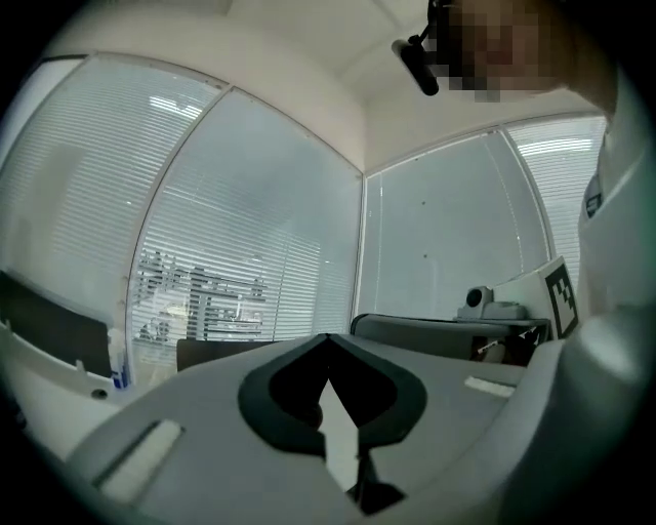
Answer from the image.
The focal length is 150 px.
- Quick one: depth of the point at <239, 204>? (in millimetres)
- 604mm
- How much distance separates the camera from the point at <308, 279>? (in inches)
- 32.9in
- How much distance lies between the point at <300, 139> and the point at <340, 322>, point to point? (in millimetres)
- 1221mm
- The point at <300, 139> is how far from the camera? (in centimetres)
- 82.7cm
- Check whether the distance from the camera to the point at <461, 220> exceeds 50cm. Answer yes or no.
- yes
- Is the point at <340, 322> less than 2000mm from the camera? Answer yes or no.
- yes
